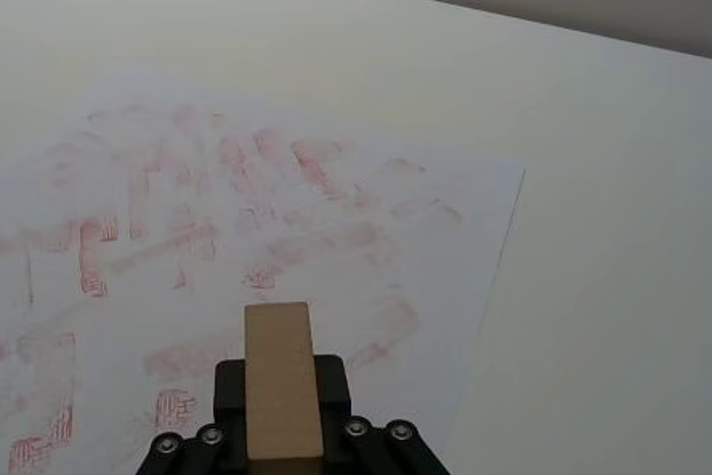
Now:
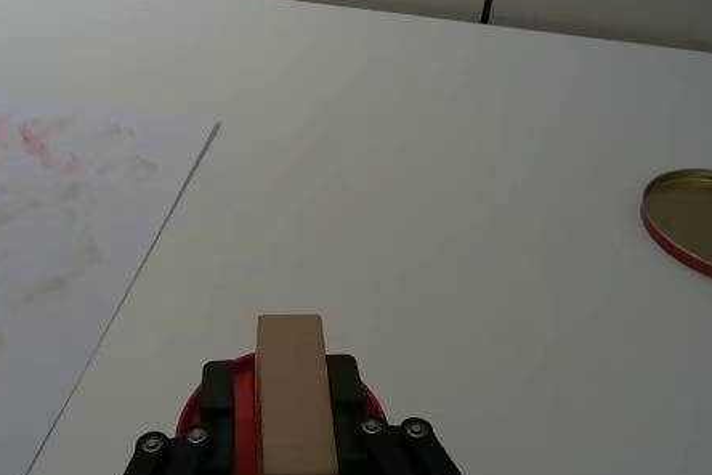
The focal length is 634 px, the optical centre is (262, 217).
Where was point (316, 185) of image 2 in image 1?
[665, 265]
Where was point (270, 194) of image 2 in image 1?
[610, 269]
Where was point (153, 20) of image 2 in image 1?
[413, 36]
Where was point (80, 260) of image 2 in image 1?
[397, 324]
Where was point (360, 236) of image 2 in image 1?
out of view
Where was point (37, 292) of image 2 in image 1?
[353, 359]
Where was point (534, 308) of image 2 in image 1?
out of view
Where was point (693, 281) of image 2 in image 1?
out of view
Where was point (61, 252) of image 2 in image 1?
[372, 310]
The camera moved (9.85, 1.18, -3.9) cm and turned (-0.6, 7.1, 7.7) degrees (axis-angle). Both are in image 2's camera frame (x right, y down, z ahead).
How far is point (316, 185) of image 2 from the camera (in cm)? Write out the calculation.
Same point in image 1: (665, 265)
Lens distortion: small
Without the rotation = (665, 265) rotated by (0.6, -7.1, -7.7) degrees = (564, 210)
Disparity in x = 564 - 316 = 248 px
Pixels from centre = 564 - 262 = 302 px
Depth = (focal length * move right - pixels from centre * move ahead) / disparity = (634 * 9.85 - 302 * (-3.9)) / 248 = (6244.9 - (-1177.8)) / 248 = 7422.7 / 248 = 29.9 cm
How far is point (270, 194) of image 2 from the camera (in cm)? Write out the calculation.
Same point in image 1: (610, 269)
Lens distortion: small
Without the rotation = (610, 269) rotated by (0.6, -7.1, -7.7) degrees = (517, 220)
Disparity in x = 517 - 270 = 247 px
Pixels from centre = 517 - 262 = 255 px
Depth = (focal length * move right - pixels from centre * move ahead) / disparity = (634 * 9.85 - 255 * (-3.9)) / 247 = (6244.9 - (-994.5)) / 247 = 7239.4 / 247 = 29.3 cm
